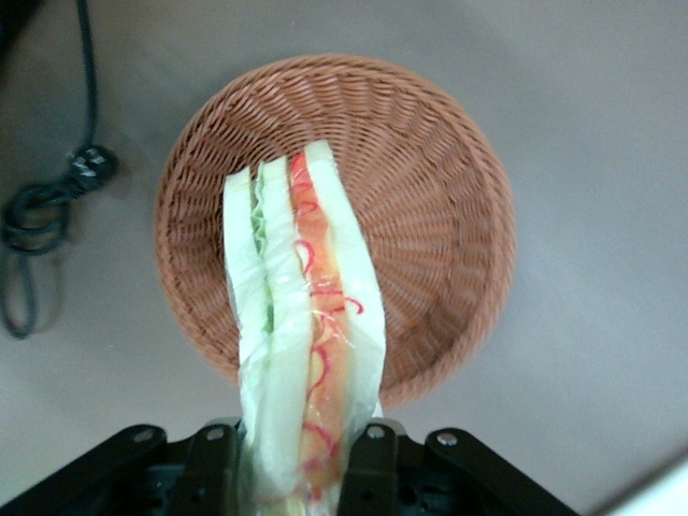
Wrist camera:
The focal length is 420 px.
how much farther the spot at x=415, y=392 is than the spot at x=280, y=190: 7 in
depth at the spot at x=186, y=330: 14 in
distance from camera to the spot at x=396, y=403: 14 in
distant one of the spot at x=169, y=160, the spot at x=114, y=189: The spot at x=114, y=189
